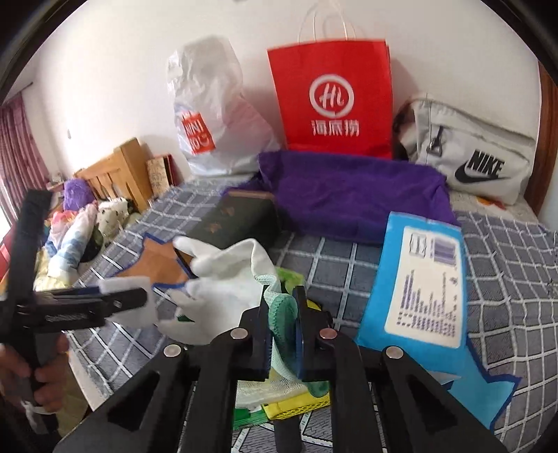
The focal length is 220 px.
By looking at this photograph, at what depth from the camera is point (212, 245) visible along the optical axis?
0.198m

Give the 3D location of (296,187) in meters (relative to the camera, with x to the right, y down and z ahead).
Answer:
(0.024, -0.092, 0.387)

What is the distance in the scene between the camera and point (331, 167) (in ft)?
1.345

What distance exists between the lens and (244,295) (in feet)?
0.551

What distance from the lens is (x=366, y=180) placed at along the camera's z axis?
36.6 centimetres

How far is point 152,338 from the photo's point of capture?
0.654 feet

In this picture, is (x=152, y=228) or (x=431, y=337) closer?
(x=431, y=337)

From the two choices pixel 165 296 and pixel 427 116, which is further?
pixel 427 116

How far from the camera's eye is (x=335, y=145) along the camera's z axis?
40.3 cm

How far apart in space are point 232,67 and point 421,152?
16.12 inches

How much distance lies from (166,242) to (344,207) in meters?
0.301

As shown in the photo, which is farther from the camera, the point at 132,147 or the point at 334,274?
the point at 132,147

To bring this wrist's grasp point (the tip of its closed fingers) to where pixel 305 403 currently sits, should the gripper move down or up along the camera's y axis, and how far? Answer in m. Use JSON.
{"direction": "down", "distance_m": 0.084}

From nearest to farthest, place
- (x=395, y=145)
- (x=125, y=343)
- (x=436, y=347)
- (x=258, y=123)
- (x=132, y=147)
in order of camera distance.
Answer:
1. (x=436, y=347)
2. (x=125, y=343)
3. (x=395, y=145)
4. (x=258, y=123)
5. (x=132, y=147)

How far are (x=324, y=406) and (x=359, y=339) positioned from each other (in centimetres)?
7.3

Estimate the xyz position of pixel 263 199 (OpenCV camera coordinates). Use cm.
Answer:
(-2.5, -4.8, 26.7)

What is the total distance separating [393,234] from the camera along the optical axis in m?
0.191

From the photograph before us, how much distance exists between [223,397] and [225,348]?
0.073 ft

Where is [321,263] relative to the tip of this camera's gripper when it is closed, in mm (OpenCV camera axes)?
(44, -5, 124)

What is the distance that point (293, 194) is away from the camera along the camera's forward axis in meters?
0.370

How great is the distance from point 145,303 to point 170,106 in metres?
0.742

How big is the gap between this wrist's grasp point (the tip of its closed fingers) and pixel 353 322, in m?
0.103

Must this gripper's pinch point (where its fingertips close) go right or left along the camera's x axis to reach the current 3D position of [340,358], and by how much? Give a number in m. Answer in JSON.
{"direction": "right", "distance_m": 0.019}

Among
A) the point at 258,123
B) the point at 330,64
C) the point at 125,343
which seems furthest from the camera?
the point at 258,123

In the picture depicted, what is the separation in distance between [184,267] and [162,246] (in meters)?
0.085

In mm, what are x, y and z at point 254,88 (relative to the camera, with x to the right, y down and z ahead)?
(-77, -396, 470)

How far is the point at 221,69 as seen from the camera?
12.13 inches
